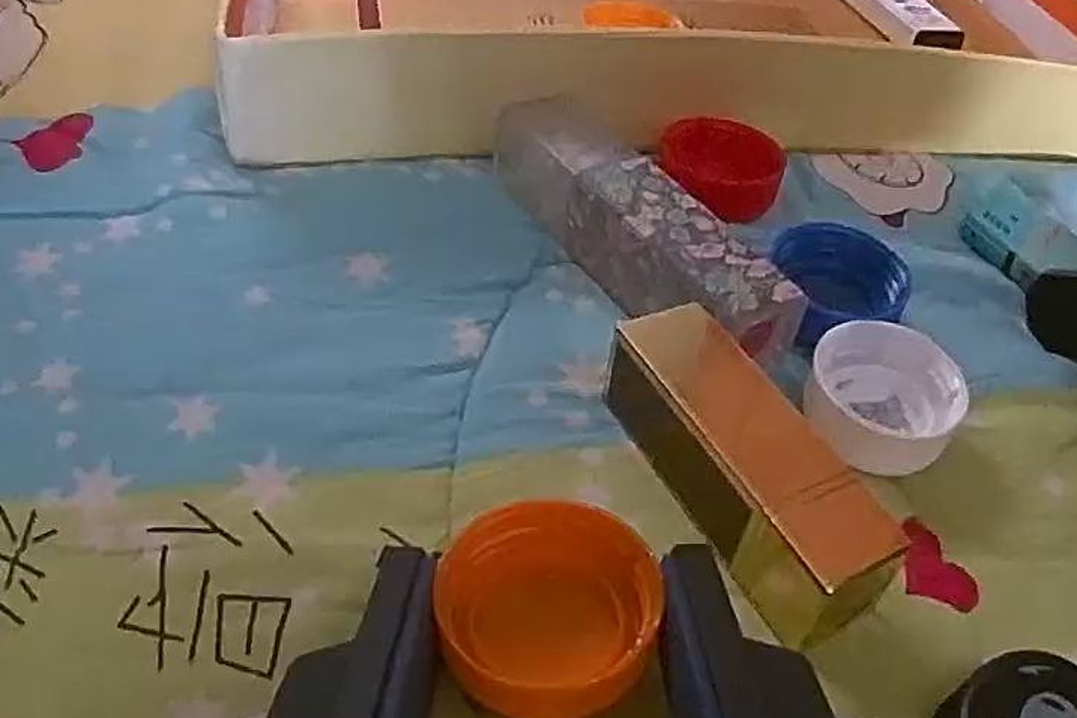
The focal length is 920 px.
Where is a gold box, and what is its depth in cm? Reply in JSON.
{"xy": [799, 529], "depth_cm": 12.7}
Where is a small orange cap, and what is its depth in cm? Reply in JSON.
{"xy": [549, 597], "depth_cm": 12.1}
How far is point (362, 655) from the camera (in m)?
0.10
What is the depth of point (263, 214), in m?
0.19
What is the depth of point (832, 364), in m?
0.16
